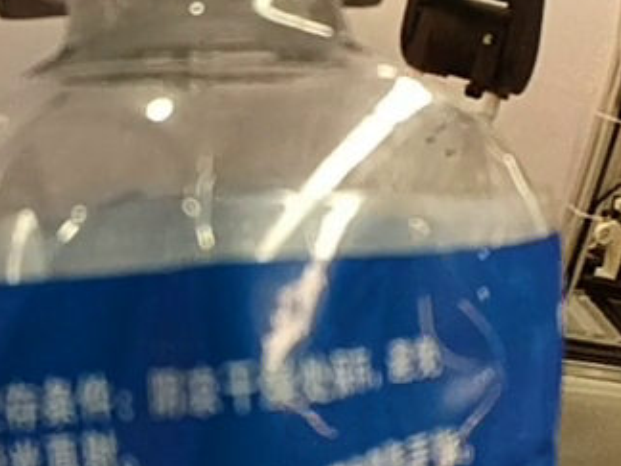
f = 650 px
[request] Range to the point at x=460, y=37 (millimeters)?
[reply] 437 mm.
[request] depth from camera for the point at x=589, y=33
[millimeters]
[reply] 647 mm.
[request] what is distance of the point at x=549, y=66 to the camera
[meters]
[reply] 0.661 m.
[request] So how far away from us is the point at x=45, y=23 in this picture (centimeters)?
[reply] 62.2 cm.
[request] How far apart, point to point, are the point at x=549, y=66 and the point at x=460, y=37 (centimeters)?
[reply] 27.5 cm.
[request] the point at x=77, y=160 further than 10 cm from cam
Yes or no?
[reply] No.
